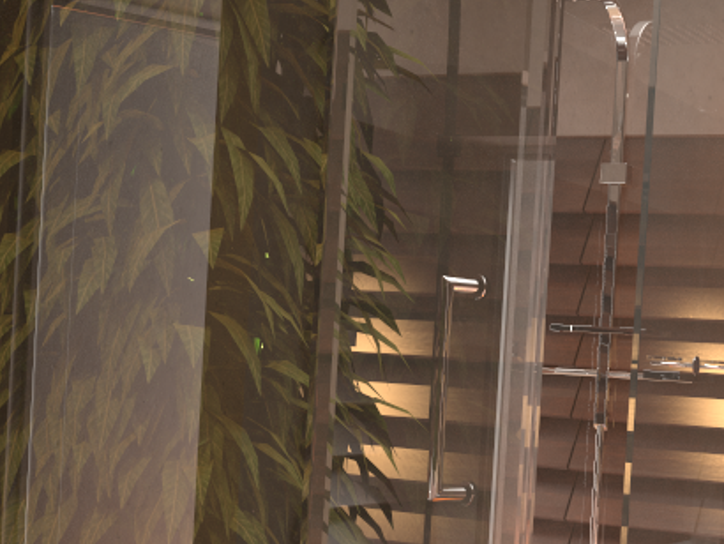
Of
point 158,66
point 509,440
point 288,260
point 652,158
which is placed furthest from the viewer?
point 652,158

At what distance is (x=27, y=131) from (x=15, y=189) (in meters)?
0.05

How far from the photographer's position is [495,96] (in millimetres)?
1366

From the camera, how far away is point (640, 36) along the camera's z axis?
4.02 m

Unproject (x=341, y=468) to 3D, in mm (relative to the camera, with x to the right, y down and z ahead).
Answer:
(-15, 147, 1174)

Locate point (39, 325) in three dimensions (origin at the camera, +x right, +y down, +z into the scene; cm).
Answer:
(-26, 5, 132)

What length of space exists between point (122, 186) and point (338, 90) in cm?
21

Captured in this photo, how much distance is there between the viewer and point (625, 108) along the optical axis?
4.00 meters

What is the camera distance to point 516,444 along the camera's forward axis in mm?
1419

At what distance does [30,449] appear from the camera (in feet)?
4.31

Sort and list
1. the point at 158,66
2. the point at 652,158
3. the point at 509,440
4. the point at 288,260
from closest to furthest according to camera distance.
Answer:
the point at 288,260 → the point at 158,66 → the point at 509,440 → the point at 652,158

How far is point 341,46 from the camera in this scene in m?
1.18

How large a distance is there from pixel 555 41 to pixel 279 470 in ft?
1.70

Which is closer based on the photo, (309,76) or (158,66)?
(309,76)

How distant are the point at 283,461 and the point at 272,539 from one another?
0.19ft

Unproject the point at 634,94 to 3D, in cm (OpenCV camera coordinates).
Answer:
(70, -46, 401)

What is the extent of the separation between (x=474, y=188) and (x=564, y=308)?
2.77m

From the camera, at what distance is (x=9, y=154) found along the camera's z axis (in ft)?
4.42

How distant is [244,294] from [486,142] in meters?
0.27

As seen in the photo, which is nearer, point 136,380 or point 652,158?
point 136,380

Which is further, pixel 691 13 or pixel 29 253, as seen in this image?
pixel 691 13

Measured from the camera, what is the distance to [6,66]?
1.36m

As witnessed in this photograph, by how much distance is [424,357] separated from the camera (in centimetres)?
127
